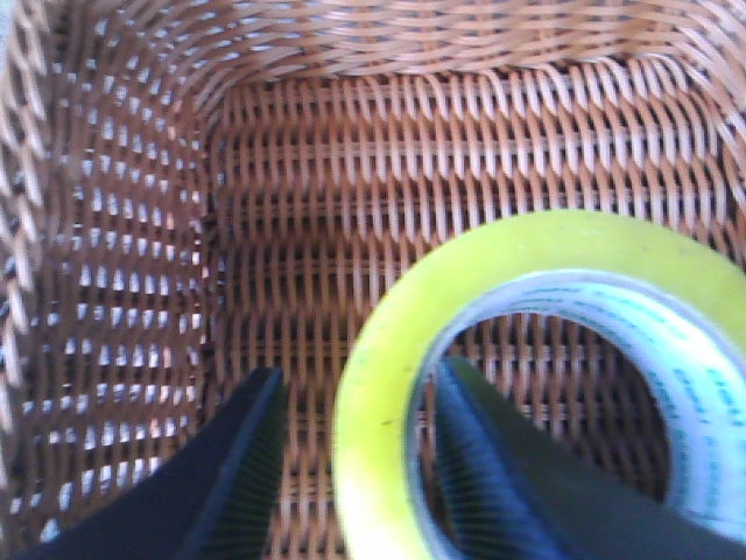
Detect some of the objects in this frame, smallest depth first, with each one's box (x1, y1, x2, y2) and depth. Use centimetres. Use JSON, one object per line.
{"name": "yellow tape roll", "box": [333, 210, 746, 560], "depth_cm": 13.2}
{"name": "brown wicker basket", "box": [0, 0, 746, 560], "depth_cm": 19.8}

